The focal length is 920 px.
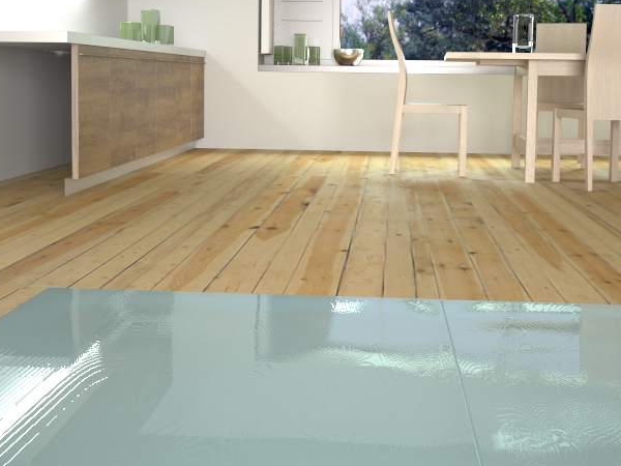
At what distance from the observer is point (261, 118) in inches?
294

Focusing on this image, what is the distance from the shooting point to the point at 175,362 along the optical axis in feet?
6.49

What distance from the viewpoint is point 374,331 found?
7.30 ft

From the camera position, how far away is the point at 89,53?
4.58 meters

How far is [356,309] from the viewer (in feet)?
8.00

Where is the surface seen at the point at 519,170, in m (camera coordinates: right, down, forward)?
(1.39, -0.42, 6.08)

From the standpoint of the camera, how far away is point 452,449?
1546 millimetres

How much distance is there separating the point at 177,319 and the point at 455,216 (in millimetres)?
1988

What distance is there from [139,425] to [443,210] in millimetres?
2765

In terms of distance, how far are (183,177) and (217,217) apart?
155cm

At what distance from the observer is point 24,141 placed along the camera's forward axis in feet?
17.8

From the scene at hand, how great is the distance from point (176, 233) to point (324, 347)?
156 cm

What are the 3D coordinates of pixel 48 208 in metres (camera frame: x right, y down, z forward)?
(-1.17, -0.11, 4.13)

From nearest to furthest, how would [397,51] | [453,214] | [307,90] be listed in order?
1. [453,214]
2. [397,51]
3. [307,90]

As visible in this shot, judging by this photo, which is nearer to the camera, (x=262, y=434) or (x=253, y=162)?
(x=262, y=434)

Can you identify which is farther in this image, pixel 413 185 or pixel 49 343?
pixel 413 185

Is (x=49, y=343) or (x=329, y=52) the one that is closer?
(x=49, y=343)

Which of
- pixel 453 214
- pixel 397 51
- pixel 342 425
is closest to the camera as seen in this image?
pixel 342 425

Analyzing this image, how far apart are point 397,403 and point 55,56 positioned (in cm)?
471

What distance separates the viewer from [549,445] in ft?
5.14

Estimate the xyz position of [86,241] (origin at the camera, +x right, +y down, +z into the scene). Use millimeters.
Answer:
(-809, 30, 3344)

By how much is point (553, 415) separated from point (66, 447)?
0.85 m

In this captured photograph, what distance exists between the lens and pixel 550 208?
14.2ft
